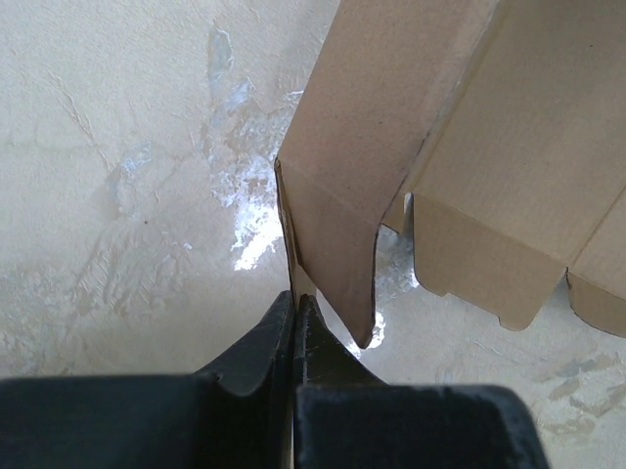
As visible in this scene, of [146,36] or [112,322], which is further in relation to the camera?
[112,322]

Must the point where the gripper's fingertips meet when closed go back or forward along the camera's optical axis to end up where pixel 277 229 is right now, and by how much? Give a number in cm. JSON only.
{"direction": "forward", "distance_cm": 6.9}

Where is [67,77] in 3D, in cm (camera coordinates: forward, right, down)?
(21.3, -14.2, -9.1)

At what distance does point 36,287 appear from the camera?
0.253 meters

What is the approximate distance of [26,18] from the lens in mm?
208

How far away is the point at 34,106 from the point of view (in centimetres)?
22.1

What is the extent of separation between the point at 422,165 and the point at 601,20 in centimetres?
9.7

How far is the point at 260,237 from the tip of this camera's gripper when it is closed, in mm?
79

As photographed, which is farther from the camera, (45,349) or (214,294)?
(45,349)

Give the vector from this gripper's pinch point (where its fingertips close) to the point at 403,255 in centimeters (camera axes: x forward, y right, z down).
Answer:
(6.1, 5.4, -1.5)

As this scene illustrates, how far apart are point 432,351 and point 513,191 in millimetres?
99

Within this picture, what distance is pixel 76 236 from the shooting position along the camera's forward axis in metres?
0.238

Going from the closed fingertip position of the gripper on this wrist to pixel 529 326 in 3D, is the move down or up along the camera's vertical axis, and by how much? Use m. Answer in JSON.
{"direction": "down", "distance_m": 0.025}

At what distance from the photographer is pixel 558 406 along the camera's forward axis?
0.713ft

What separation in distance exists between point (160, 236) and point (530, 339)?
8.71 inches

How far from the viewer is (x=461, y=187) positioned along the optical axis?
192mm

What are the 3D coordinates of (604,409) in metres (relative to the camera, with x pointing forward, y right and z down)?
(0.214, 0.162, 0.098)

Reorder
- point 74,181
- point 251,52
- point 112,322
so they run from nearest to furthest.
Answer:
point 251,52 → point 74,181 → point 112,322

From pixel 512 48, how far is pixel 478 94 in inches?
0.97

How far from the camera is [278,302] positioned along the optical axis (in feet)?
0.423

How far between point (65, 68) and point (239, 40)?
10.4 centimetres

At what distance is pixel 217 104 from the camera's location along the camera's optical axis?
0.204 metres

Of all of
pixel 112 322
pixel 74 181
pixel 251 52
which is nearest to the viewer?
pixel 251 52

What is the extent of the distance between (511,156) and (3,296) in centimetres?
33.0

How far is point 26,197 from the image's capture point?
23.7 centimetres

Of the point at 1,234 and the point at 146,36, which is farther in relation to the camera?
the point at 1,234

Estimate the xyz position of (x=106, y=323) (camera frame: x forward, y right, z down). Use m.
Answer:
(0.251, -0.142, 0.057)
